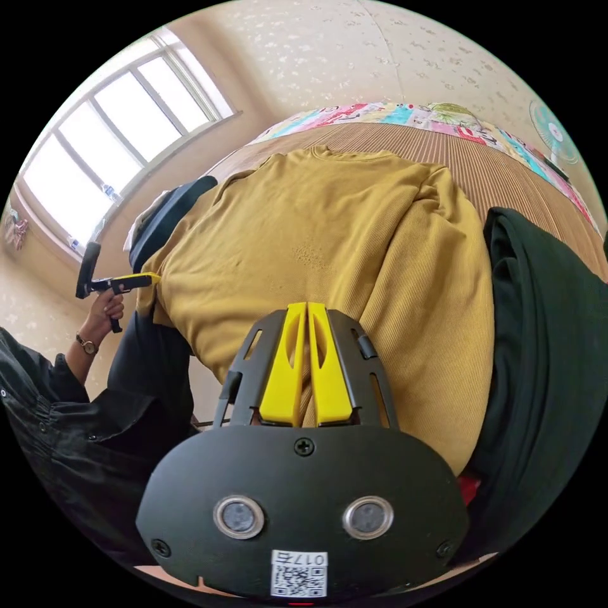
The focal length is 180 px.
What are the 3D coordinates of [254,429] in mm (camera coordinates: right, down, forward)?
(-16, 38, 47)

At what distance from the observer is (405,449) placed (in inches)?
1.59

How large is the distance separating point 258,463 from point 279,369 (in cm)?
4.1

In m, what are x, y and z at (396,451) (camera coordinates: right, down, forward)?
(0.028, 0.044, 0.040)

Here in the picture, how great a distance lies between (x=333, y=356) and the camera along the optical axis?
0.082 m

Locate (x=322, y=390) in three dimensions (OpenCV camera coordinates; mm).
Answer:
(7, 33, 68)

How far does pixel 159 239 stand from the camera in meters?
0.454

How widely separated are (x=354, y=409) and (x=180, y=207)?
70.8 cm

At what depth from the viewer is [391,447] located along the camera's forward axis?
42mm

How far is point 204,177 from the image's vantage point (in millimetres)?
461

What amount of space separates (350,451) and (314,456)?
1.1cm

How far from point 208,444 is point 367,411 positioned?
5.7cm

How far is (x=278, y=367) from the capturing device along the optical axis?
7.6cm

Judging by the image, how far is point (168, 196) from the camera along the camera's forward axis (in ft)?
1.785

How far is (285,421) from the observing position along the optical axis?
0.190 ft

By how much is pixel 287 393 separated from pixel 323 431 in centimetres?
2.3

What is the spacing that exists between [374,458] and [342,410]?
23mm

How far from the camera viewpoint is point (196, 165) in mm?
1117
